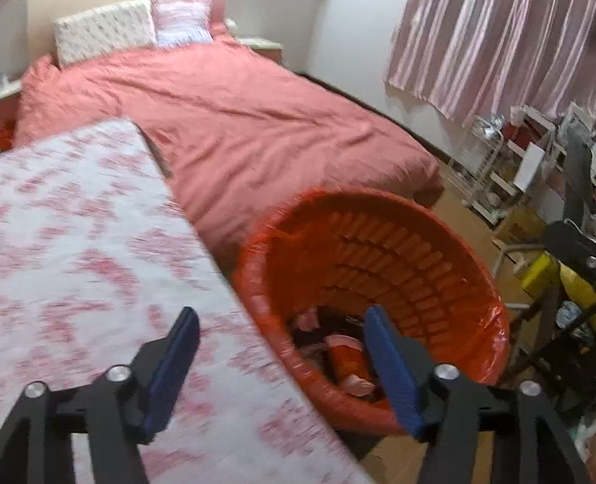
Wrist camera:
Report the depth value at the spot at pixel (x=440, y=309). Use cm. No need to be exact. 37 centimeters
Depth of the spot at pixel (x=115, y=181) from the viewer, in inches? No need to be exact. 11 inches
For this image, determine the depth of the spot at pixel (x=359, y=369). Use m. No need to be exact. 0.41 meters
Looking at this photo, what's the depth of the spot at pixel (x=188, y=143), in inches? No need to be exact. 33 inches
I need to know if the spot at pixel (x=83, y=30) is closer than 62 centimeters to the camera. no
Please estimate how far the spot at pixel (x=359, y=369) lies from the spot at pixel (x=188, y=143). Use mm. 753 millimeters
